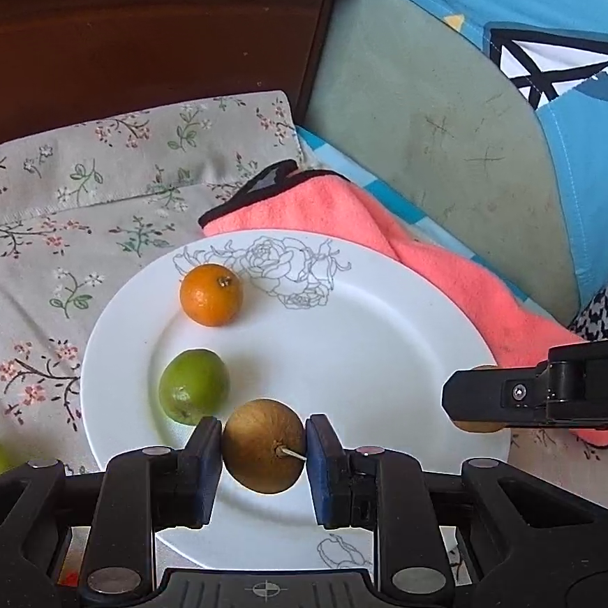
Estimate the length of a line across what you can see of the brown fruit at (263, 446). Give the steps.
Physical size: about 2.7 cm
Edge pixels: (263, 398), (263, 494)
Apparent size = 494 - 398 = 96 px
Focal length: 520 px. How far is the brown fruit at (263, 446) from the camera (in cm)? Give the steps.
Depth = focal length * physical size / apparent size = 520 * 2.7 / 96 = 14.6 cm
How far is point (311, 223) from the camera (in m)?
0.320
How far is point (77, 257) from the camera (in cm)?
29.3
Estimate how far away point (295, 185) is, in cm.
32.2
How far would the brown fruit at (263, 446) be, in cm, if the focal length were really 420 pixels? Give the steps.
Depth = focal length * physical size / apparent size = 420 * 2.7 / 96 = 11.8 cm
